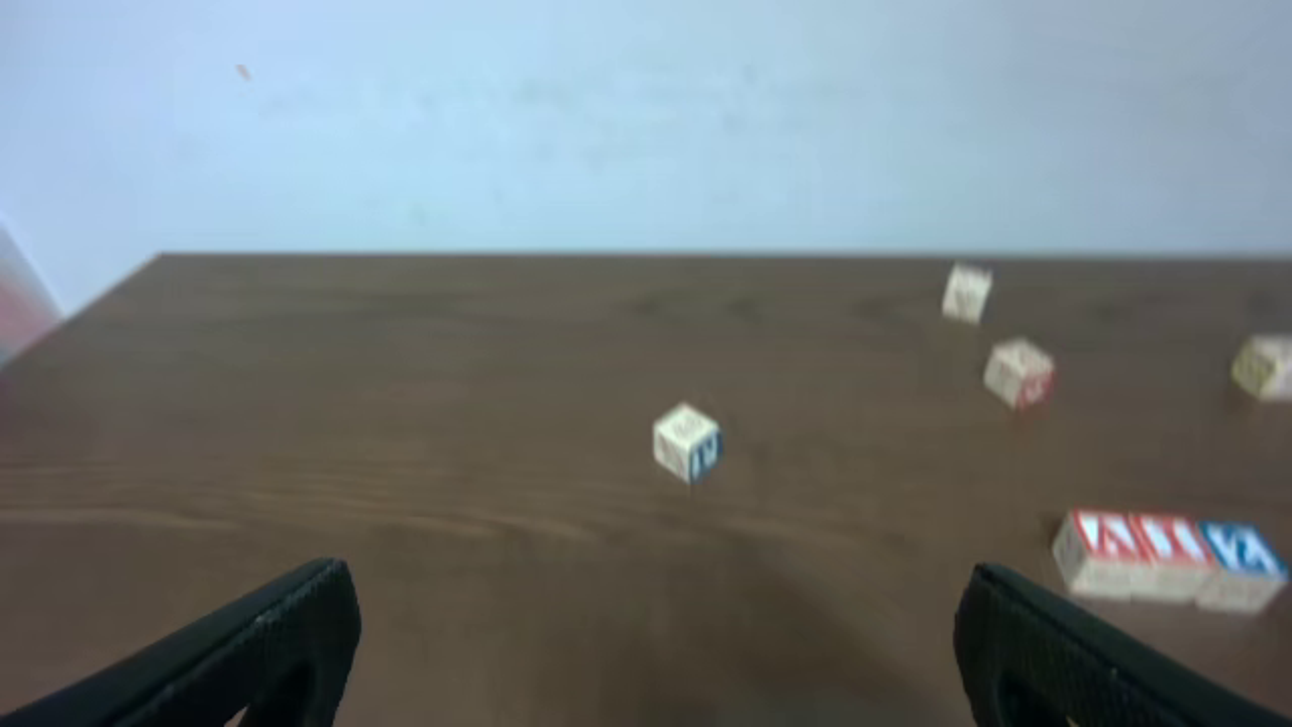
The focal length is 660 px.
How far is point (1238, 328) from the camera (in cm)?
52.7
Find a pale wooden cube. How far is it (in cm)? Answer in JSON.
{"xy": [1262, 364], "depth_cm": 45.5}
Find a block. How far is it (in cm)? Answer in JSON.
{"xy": [689, 435], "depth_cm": 40.5}
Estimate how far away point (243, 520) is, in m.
0.403
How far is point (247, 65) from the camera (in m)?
0.604
